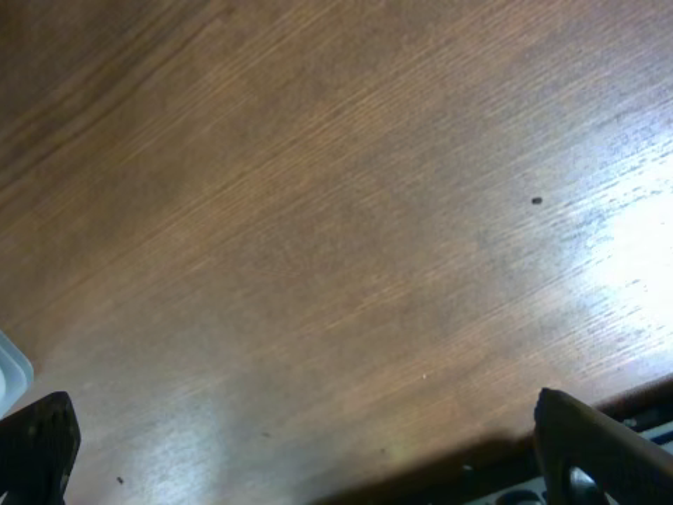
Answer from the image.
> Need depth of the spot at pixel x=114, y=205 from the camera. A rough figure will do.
27 cm, roughly.
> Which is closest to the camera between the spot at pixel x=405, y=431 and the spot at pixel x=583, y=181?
The spot at pixel x=583, y=181 is closest.
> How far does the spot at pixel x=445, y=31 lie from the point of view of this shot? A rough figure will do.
About 23 cm from the camera.
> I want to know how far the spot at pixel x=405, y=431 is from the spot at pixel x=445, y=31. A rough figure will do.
Around 24 cm.
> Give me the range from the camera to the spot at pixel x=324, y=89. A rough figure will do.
Maybe 24 cm.
